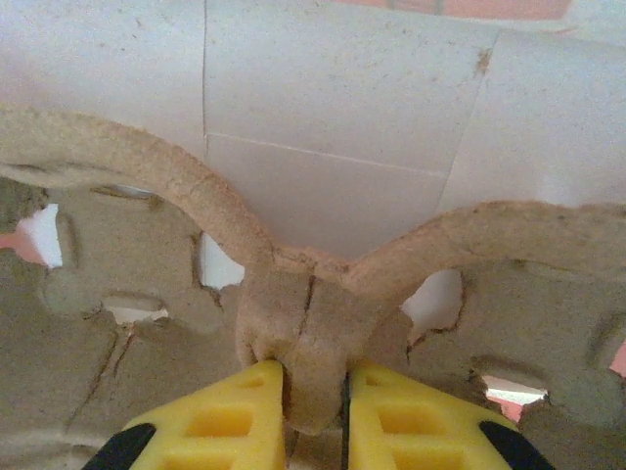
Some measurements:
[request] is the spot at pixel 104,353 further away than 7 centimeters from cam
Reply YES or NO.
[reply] YES
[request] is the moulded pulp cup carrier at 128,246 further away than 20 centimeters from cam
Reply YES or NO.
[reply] NO
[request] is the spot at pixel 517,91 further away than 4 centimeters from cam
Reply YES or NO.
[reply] YES
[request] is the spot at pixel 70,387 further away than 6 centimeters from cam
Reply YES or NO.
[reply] YES
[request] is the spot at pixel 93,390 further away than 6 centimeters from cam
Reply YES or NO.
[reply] YES
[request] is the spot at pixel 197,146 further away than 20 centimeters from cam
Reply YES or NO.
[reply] NO
